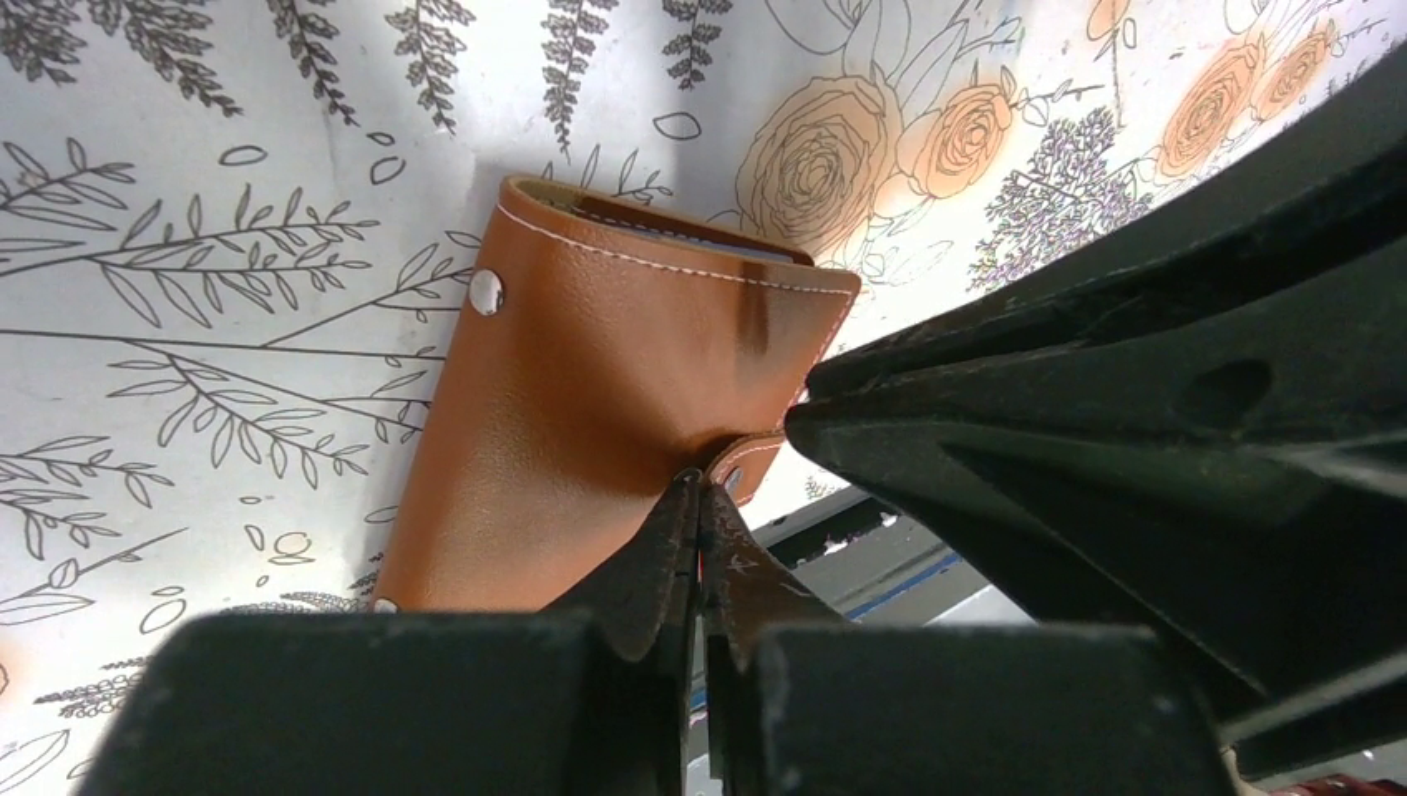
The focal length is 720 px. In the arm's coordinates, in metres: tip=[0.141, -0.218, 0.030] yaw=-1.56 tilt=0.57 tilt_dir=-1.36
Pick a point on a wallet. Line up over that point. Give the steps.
Wallet: pixel (647, 327)
Where the gripper would land: (646, 432)
Error right in the picture ≈ -0.007 m
Error up in the picture ≈ 0.044 m
Picture right, in the arm's axes = (cos(yaw), sin(yaw)) = (cos(-1.56), sin(-1.56)) = (0.011, -1.000)
Picture up, in the arm's axes = (-sin(yaw), cos(yaw)) = (1.000, 0.011)
Move = error right × picture right + error up × picture up = -0.007 × (0.011, -1.000) + 0.044 × (1.000, 0.011) = (0.044, 0.007) m
Goal = tip + move = (0.141, -0.218) + (0.044, 0.007) = (0.185, -0.211) m
Distance to move = √(0.044² + 0.007²) = 0.045 m
Already lined up (within 0.02 m)? 0.045 ≥ 0.02, so no
